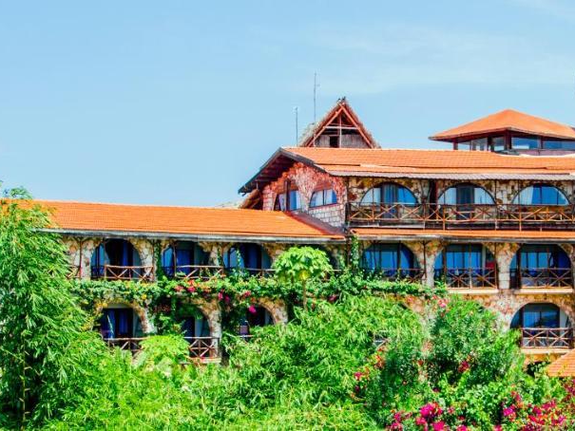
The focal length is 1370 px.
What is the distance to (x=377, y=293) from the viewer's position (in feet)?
156

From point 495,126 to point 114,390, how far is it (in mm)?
25807

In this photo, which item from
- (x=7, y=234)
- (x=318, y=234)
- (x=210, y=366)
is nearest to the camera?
(x=7, y=234)

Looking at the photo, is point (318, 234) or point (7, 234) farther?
point (318, 234)

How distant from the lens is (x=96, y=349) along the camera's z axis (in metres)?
34.3

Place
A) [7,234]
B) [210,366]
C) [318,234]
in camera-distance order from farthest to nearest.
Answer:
[318,234] > [210,366] > [7,234]

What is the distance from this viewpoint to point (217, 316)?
46.1 metres

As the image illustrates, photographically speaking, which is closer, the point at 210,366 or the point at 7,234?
the point at 7,234

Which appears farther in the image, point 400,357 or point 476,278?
point 476,278

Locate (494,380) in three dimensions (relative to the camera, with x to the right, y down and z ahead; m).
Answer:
(5.32, 4.25, 35.07)

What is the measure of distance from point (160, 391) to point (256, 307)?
468 inches

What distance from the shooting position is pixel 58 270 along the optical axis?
33.4m

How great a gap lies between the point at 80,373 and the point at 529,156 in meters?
23.8

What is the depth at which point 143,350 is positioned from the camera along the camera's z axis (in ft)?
139

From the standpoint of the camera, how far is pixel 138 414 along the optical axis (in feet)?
111

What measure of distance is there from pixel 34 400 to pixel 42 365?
0.96m

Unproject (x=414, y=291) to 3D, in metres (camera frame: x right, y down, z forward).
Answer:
(4.44, 2.68, 47.89)

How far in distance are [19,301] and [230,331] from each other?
14.4 metres

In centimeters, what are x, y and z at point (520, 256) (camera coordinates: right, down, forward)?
(840, 150, 4919)

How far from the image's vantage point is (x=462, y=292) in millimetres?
48202

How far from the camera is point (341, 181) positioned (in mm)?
48214

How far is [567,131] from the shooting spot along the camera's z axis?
54548 mm

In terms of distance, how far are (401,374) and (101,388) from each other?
794 centimetres
